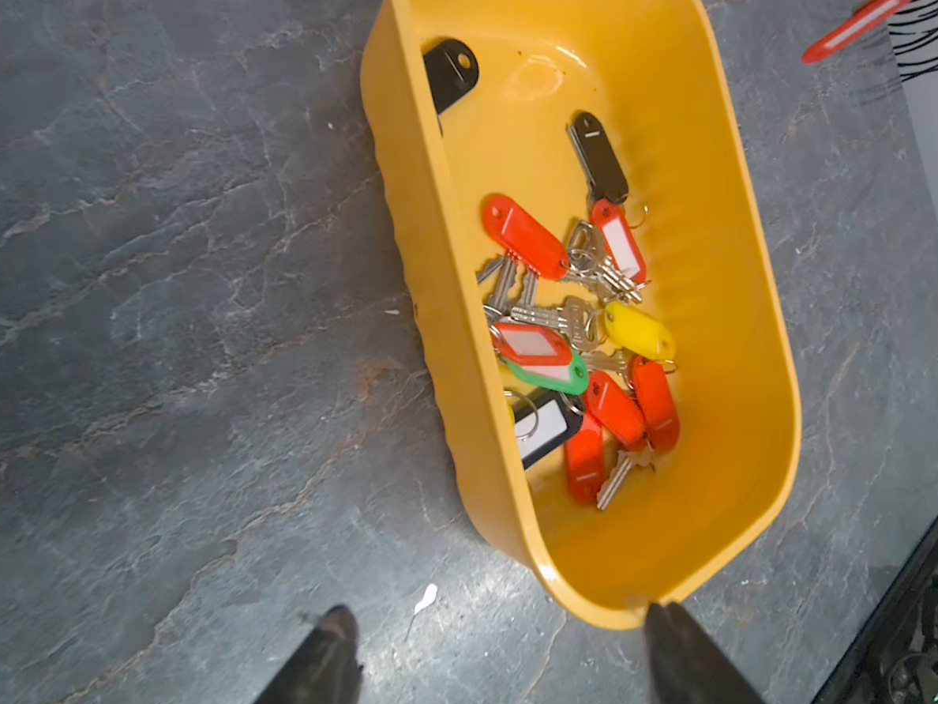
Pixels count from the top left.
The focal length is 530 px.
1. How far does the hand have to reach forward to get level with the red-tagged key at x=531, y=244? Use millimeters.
170 millimeters
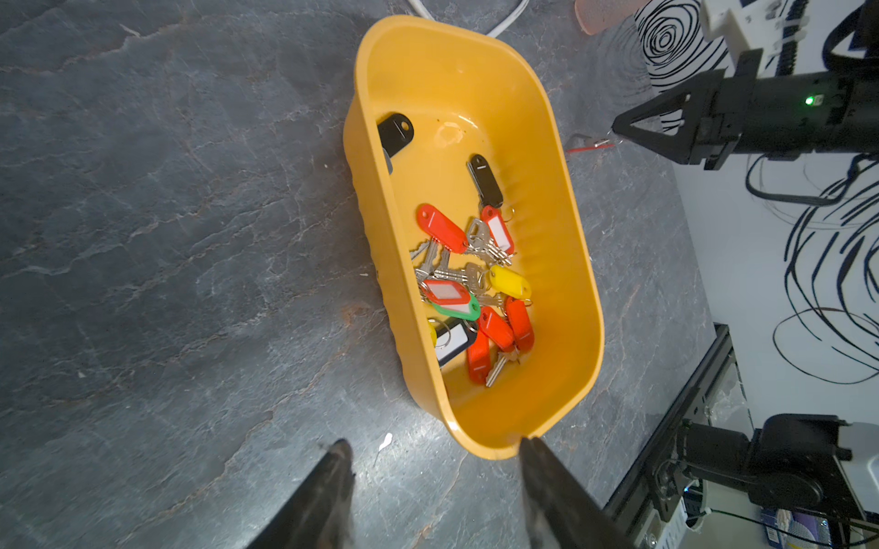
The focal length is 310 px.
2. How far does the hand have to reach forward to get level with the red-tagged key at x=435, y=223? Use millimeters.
168 millimeters
